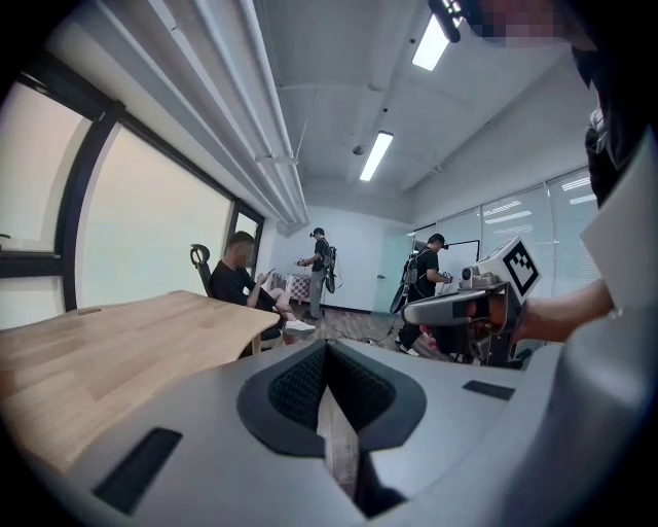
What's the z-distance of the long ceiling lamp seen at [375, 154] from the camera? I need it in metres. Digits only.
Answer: 1.96
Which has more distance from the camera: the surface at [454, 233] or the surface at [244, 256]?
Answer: surface at [454, 233]
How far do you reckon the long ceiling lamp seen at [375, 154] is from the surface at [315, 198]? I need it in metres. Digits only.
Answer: 2.03
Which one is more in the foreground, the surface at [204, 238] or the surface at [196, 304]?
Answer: surface at [196, 304]
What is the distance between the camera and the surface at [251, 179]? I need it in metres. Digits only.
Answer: 1.53
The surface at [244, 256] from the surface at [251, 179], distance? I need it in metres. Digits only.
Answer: 1.04
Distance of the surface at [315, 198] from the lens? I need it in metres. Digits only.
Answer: 3.72
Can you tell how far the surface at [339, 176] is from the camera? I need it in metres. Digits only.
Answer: 3.50
